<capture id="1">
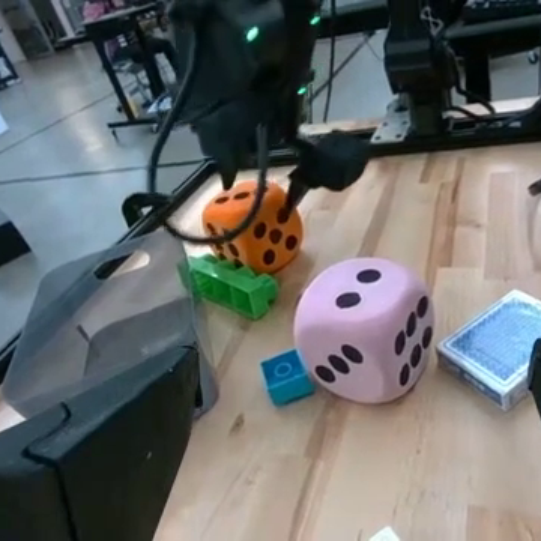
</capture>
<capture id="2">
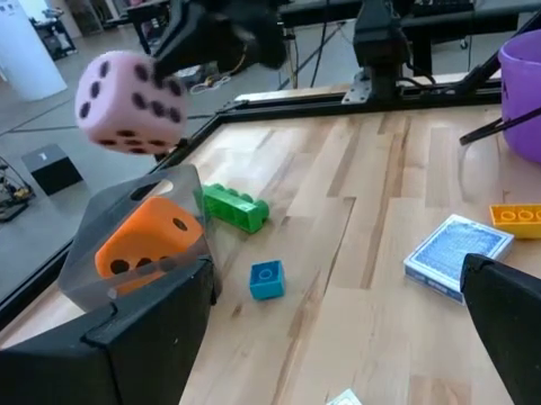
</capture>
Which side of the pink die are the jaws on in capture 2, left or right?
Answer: Right.
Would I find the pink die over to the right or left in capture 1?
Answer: Right.
